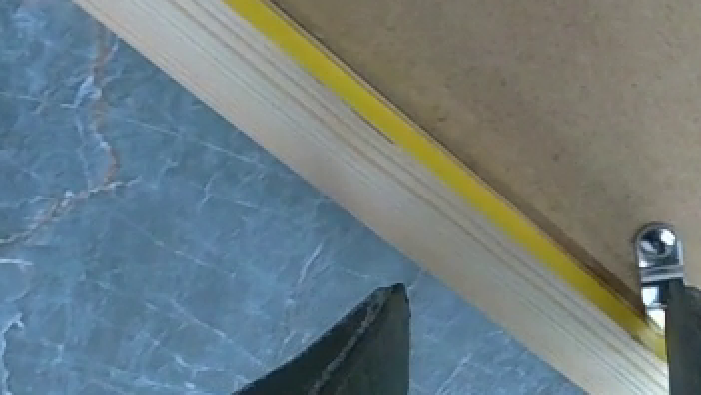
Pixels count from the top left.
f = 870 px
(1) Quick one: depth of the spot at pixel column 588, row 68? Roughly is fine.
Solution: 14cm.
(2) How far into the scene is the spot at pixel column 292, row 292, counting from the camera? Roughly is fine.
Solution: 18cm.
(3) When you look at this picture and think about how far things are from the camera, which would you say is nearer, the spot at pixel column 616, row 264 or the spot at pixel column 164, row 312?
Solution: The spot at pixel column 616, row 264.
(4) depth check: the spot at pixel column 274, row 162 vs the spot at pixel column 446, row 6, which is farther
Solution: The spot at pixel column 274, row 162.
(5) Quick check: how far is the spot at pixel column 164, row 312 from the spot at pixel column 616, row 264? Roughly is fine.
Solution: 9cm.
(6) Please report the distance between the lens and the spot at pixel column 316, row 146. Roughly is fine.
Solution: 15cm.
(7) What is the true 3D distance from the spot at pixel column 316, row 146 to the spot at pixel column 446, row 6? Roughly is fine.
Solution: 3cm.
